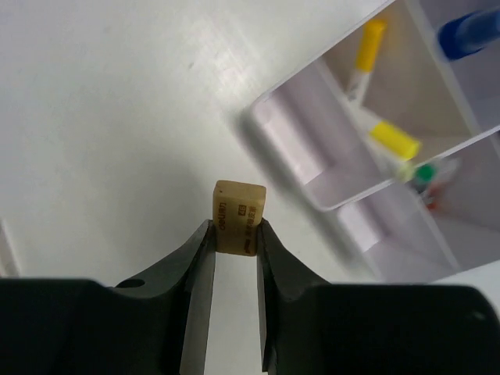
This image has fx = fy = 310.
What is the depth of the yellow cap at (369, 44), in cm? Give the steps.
Actual size ≈ 1.2 cm
Opposite edges: (361, 42), (379, 47)
Size in pixels = √((379 − 361)² + (47 − 42)²) = 19 px
Depth = focal length × actual size ÷ size in pixels = 310 × 1.2 ÷ 19 = 19.6 cm
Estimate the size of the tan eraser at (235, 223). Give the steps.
Actual size ≈ 3.5 cm
Opposite edges: (231, 253), (241, 183)
Size in pixels = √((241 − 231)² + (253 − 183)²) = 71 px
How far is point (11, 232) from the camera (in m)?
0.263
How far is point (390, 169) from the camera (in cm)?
19.8
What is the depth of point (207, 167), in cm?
27.5
